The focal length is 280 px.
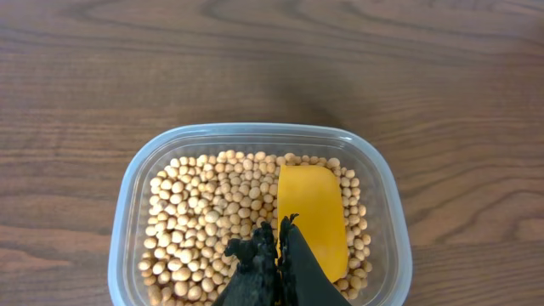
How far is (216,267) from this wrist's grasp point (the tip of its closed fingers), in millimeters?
76

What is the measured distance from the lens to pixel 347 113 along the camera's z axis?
0.27 m

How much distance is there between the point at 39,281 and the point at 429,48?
434mm

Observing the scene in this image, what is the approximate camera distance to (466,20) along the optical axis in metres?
0.36

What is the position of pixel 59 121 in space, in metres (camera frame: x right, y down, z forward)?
(-0.180, -0.026, 0.234)

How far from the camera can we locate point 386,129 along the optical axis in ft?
0.90

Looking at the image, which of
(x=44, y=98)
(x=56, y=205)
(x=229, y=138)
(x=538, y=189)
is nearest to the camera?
(x=229, y=138)

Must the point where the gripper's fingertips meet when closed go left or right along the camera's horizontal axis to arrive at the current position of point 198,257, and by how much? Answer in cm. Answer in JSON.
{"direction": "left", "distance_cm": 4.1}

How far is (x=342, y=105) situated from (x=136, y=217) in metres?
0.21

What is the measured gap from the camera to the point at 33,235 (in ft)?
0.65

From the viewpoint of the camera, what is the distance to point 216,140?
0.18m

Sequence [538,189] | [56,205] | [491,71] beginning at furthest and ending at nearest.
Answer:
[491,71] → [538,189] → [56,205]

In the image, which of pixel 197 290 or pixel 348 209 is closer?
pixel 197 290

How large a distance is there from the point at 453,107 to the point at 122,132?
33.2 centimetres

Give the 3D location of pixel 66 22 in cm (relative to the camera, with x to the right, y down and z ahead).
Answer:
(-20.5, -13.1, 27.6)

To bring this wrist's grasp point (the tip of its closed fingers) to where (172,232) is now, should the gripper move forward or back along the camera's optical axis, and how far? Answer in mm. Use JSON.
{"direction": "forward", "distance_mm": 65}

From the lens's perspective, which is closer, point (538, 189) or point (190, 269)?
point (190, 269)

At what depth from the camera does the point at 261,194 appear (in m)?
0.18

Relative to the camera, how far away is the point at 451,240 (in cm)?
23.6

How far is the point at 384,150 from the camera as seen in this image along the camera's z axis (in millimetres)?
263

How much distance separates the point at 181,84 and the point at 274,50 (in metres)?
0.10

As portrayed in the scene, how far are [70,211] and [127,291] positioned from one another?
0.370ft

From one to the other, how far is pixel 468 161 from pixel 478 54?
0.512 feet

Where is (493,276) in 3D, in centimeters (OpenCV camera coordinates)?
(18.7, 10.4, 22.8)

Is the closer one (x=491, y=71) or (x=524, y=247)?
(x=524, y=247)

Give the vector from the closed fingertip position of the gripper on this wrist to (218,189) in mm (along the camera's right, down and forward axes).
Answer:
(-32, -10, 82)

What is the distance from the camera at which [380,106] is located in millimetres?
283
